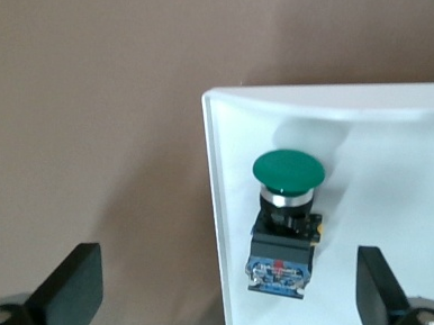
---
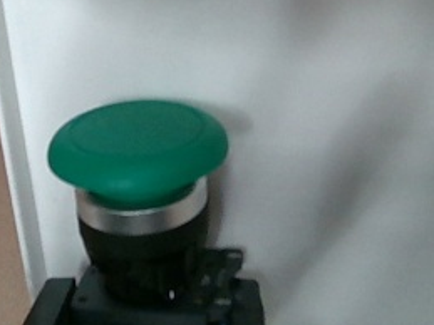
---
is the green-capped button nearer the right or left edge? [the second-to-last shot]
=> Right
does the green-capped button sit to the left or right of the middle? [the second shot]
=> Left
